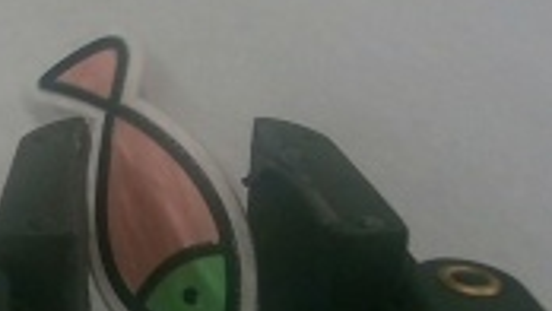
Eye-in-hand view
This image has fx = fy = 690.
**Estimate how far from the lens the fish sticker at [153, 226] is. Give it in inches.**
Roughly 3.7 inches

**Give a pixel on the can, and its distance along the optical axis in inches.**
Not in the image

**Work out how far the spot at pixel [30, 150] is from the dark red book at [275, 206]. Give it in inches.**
No dark red book visible

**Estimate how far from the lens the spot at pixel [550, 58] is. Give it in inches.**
Roughly 6.0 inches

